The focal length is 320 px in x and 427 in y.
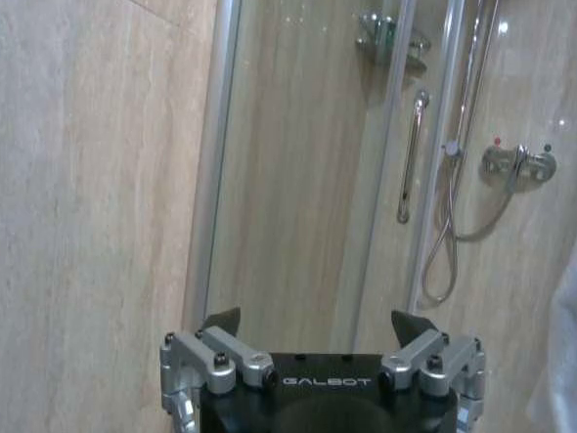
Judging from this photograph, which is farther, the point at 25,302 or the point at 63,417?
the point at 63,417

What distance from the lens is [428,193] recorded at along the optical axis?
50.6 centimetres

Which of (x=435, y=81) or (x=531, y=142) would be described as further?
(x=531, y=142)

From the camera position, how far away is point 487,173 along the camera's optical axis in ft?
3.500

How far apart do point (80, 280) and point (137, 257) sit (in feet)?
0.320

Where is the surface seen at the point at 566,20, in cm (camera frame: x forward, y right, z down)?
(96.7, 87.9, -46.5)

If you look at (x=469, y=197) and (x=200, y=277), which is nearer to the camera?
(x=200, y=277)

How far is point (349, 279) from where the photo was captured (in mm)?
543

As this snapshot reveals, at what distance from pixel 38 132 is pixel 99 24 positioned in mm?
157

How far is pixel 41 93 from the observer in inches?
18.63

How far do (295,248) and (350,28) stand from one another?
0.302m

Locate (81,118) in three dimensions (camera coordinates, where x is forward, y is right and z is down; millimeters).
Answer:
(517, -329, -117)

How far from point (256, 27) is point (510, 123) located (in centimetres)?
89.4

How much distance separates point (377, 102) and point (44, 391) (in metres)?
0.657

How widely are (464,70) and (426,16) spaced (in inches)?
28.08

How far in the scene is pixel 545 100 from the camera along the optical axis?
38.98 inches

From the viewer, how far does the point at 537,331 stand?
0.988 metres

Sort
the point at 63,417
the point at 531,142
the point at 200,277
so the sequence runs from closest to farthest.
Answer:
the point at 63,417 → the point at 200,277 → the point at 531,142

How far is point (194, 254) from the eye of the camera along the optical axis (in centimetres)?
71.0

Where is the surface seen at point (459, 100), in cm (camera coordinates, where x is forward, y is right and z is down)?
(108.9, 59.7, -30.6)

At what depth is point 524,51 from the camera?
1.021 meters

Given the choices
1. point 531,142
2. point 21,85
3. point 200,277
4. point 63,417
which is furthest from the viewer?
point 531,142

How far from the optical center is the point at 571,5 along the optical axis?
96.2 cm
